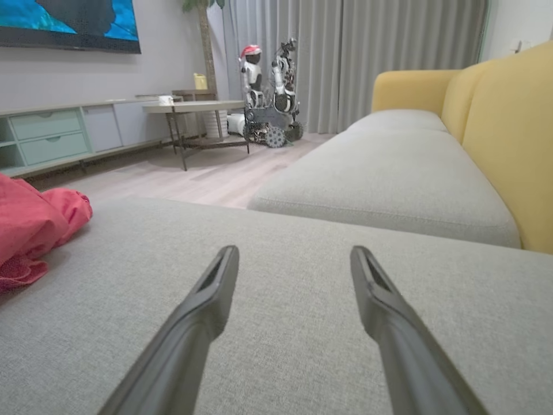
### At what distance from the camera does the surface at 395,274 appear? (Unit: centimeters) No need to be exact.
28 centimeters

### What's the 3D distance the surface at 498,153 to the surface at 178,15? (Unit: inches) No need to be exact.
135 inches

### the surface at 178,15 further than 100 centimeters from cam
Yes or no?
yes

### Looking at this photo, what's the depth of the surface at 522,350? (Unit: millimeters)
185 millimeters

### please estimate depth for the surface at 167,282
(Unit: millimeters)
289 millimeters

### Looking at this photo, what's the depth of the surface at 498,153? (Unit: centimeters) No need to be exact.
75 centimeters

